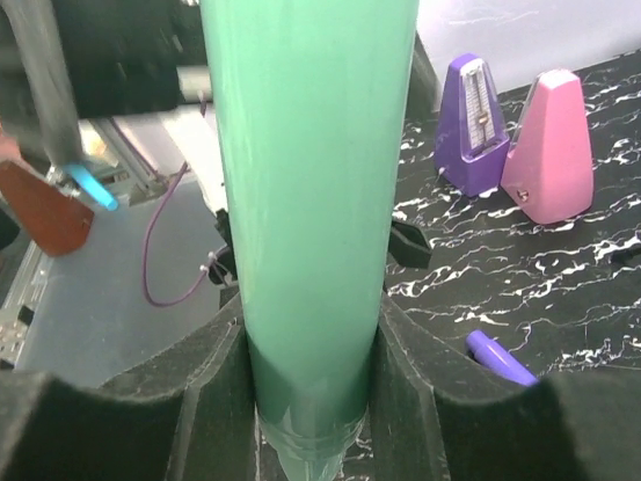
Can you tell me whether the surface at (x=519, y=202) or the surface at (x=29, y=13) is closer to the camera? the surface at (x=29, y=13)
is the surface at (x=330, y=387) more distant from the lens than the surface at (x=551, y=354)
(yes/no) no
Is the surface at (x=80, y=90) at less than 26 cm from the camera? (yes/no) yes
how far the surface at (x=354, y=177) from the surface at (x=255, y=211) 1.8 cm
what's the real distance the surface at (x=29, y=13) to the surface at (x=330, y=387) 11.3 cm
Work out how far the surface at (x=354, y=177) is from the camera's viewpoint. 7.4 cm
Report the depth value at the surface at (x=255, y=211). 7.8 cm
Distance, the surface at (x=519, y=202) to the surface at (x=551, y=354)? 24.0 cm
